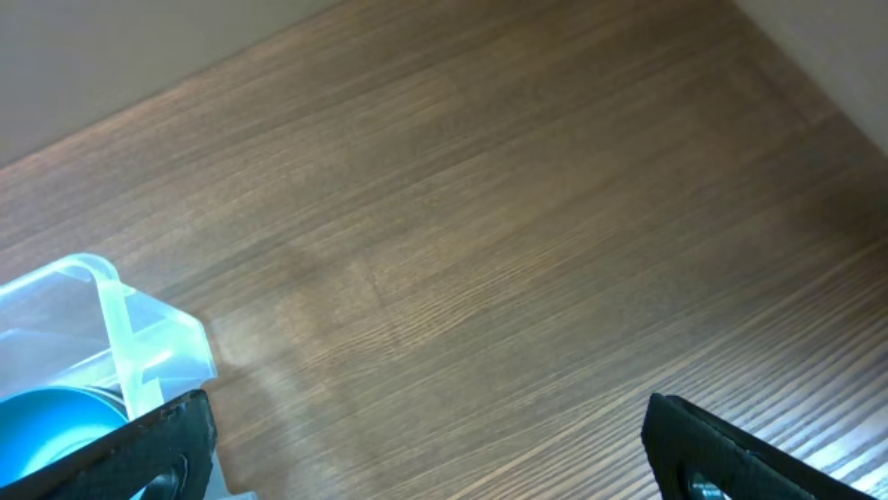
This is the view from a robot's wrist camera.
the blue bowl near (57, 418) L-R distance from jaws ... Left 301 millimetres.
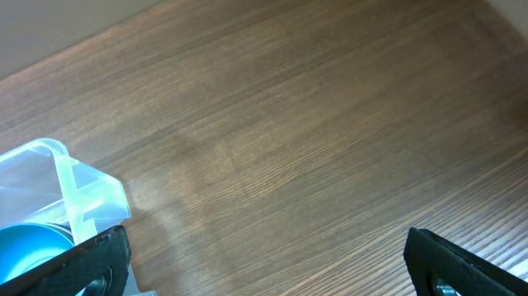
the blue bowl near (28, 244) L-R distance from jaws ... Left 302 millimetres.
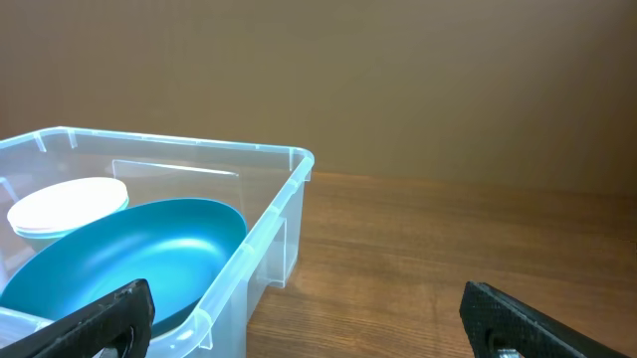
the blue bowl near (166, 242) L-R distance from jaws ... Left 175 millimetres.
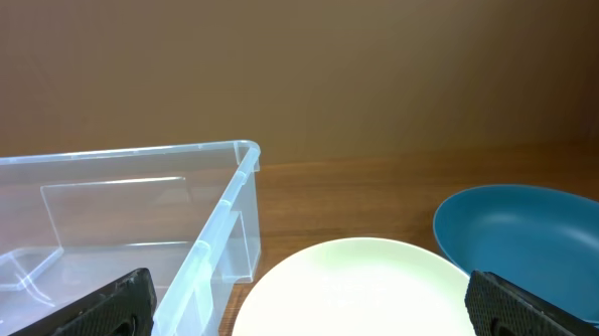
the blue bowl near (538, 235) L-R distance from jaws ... Right 256 millimetres.
